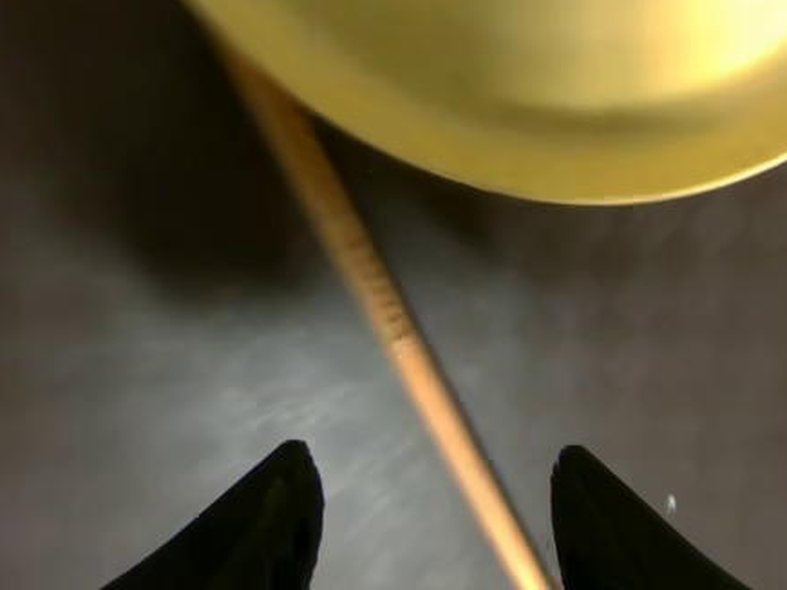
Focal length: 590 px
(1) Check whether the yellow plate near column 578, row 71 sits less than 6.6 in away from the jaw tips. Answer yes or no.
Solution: Yes
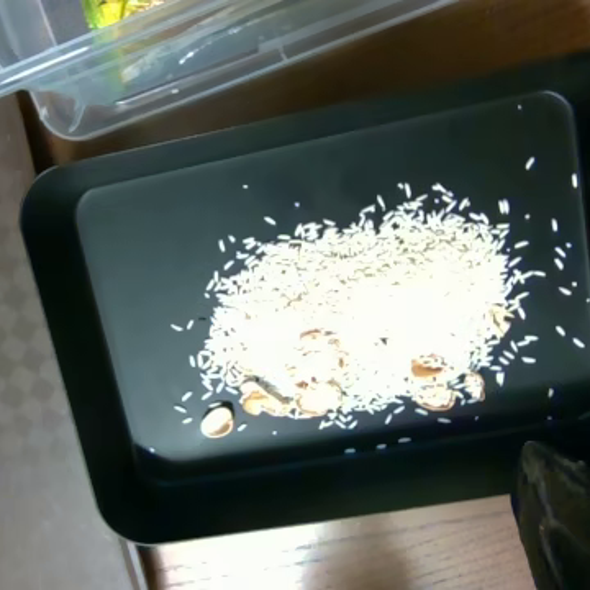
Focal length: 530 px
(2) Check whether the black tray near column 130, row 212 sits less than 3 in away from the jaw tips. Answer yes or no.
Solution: No
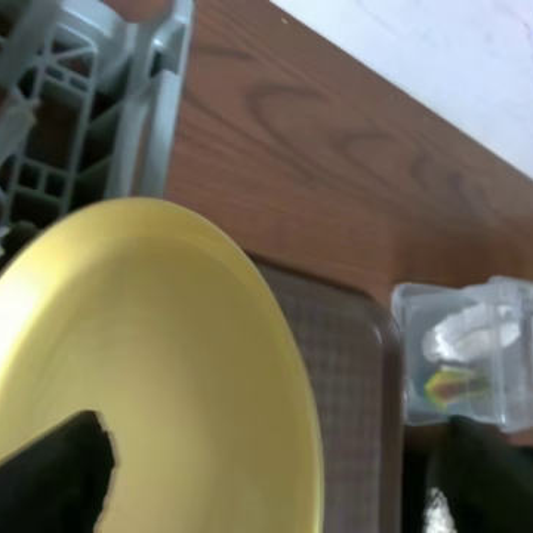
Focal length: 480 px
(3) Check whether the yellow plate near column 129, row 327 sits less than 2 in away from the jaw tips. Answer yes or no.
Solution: No
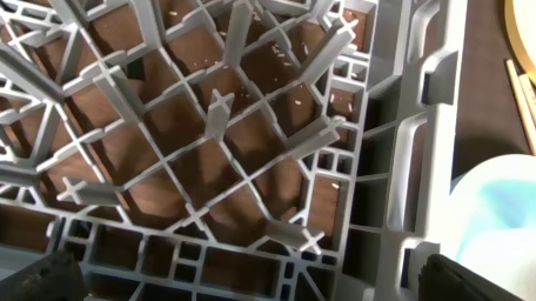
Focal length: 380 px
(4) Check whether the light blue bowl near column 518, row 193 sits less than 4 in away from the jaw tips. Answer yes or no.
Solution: No
